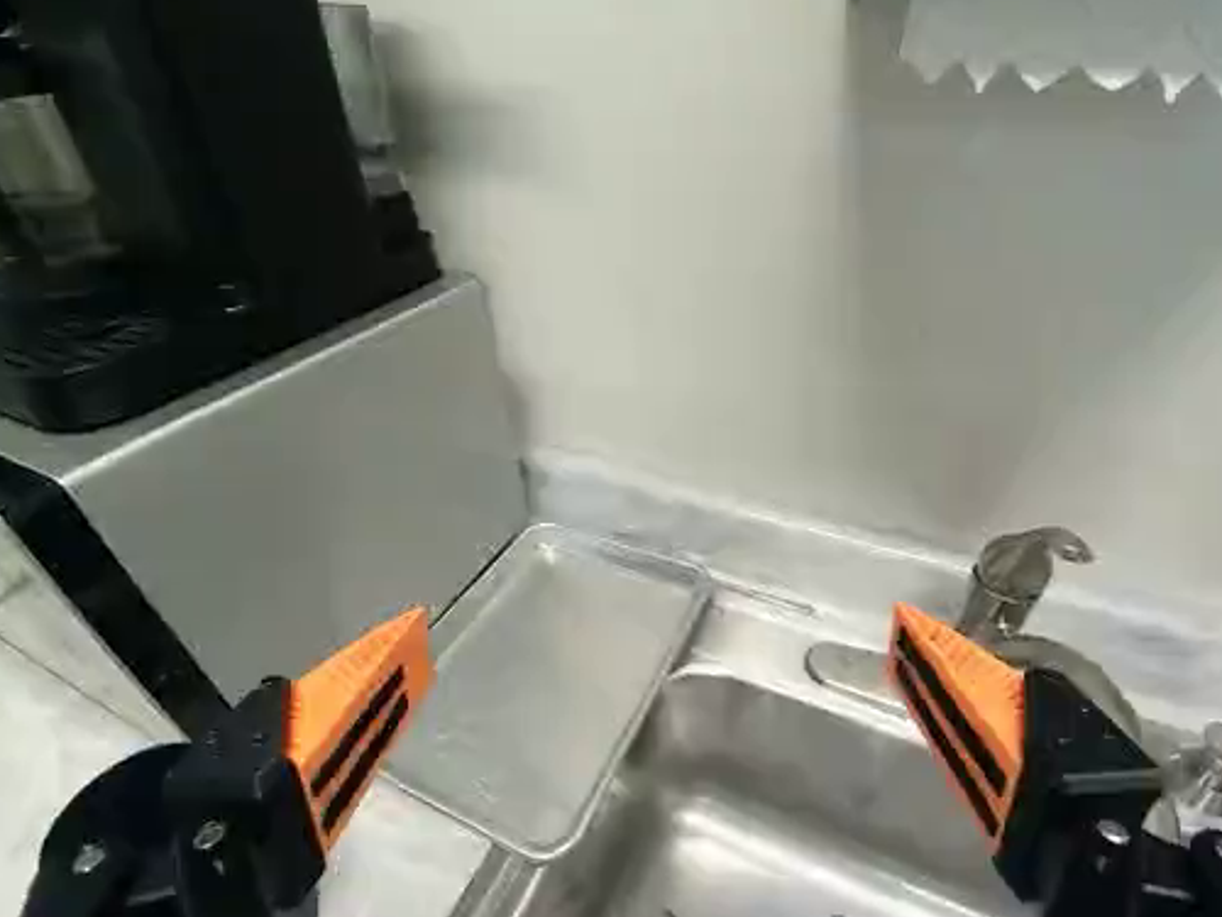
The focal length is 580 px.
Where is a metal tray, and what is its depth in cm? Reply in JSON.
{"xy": [560, 646], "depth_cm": 59.3}
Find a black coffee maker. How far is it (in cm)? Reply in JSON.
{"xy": [98, 108], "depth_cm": 31.5}
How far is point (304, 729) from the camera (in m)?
0.126
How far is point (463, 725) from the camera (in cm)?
52.2
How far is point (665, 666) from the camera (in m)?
0.556
